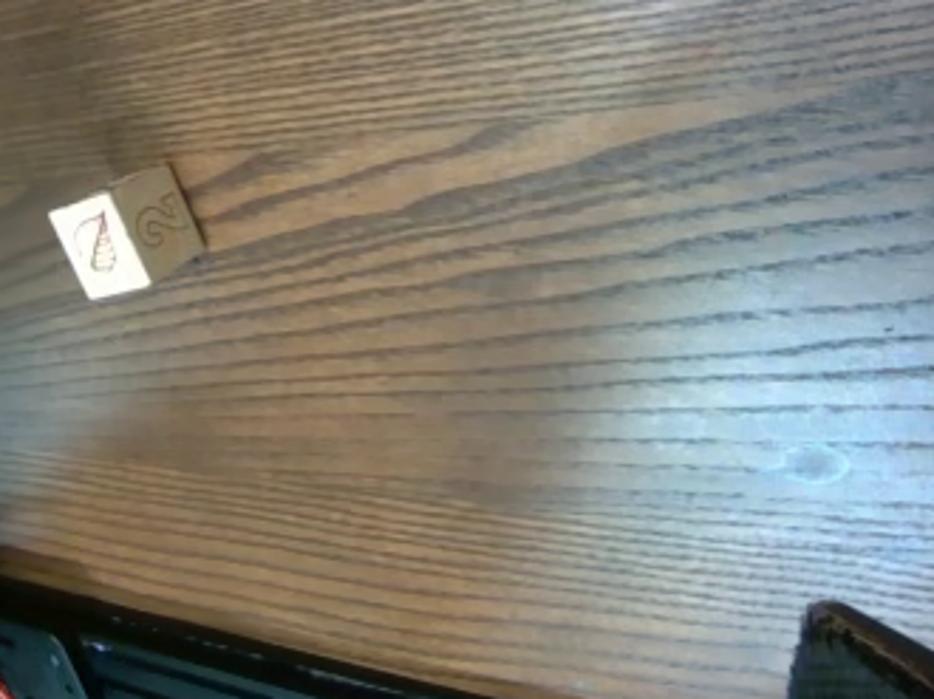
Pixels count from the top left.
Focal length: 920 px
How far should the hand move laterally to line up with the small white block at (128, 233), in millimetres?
64 millimetres left

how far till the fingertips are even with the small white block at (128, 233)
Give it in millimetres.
around 183 millimetres

